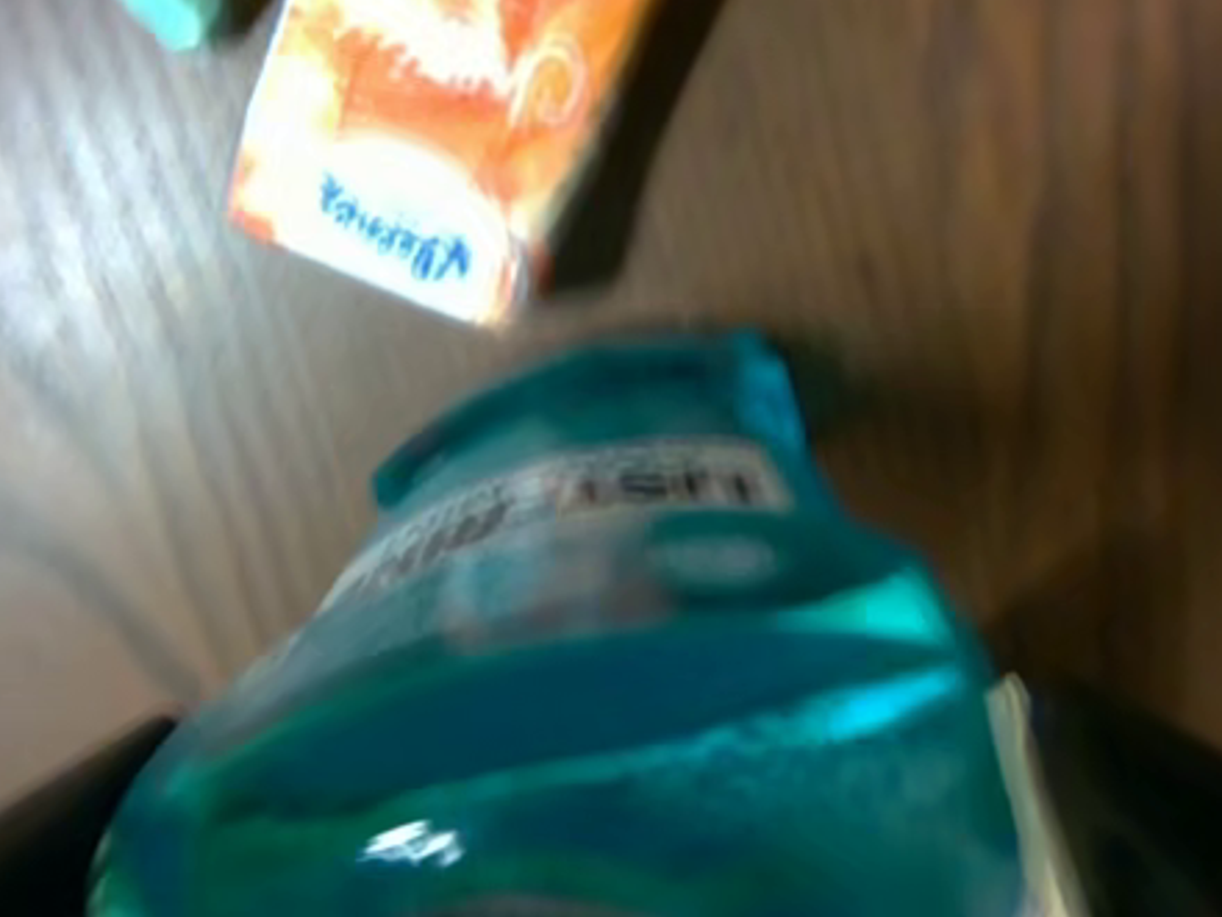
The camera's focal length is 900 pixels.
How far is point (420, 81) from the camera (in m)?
0.143
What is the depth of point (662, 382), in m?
0.183
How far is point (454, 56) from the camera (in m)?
0.142
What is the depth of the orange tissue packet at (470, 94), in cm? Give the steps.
True span ~ 5.3 cm
Endpoints: (282, 20), (594, 144)
Span in the image = sqrt((594 - 282)**2 + (144 - 20)**2) = 336 px
Distance = focal length * true span / span in the image = 900 * 5.3 / 336 = 14.2 cm
